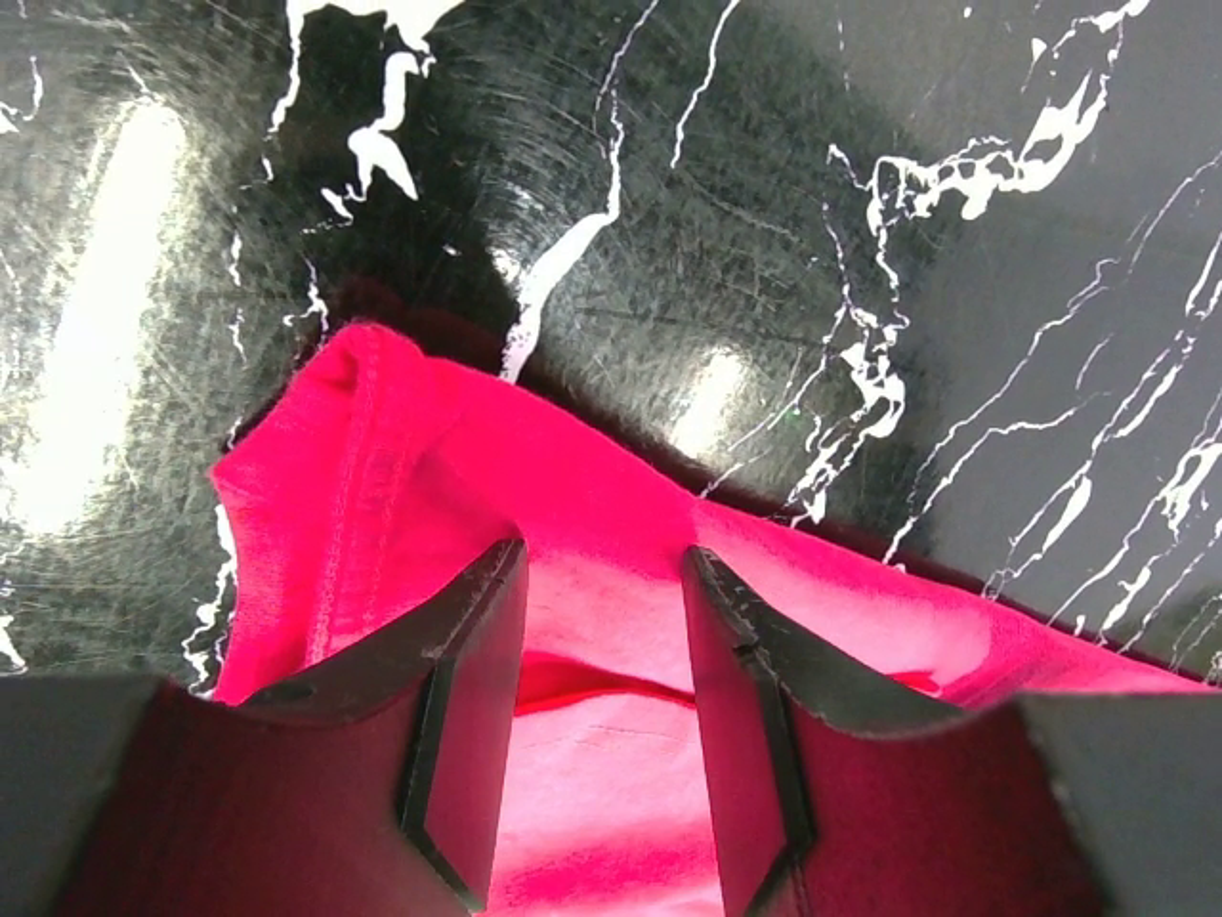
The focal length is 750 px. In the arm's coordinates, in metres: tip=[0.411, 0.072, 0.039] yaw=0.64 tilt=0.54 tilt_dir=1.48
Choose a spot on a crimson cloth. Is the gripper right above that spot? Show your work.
Crimson cloth: pixel (396, 459)
Spot straight below the gripper: (587, 537)
Gap right in the picture ≈ -0.036 m
Gap up in the picture ≈ 0.023 m
Picture right, in the arm's axes = (cos(yaw), sin(yaw)) = (cos(0.64), sin(0.64)) = (0.802, 0.597)
Picture up, in the arm's axes = (-sin(yaw), cos(yaw)) = (-0.597, 0.802)
Move = gap right × picture right + gap up × picture up = -0.036 × (0.802, 0.597) + 0.023 × (-0.597, 0.802) = (-0.043, -0.003) m
Target = tip + move = (0.411, 0.072) + (-0.043, -0.003) = (0.368, 0.069) m
Length of the move = √((-0.043)² + (-0.003)²) = 0.043 m
Lined up (within 0.02 m)? 0.043 ≥ 0.02, so no
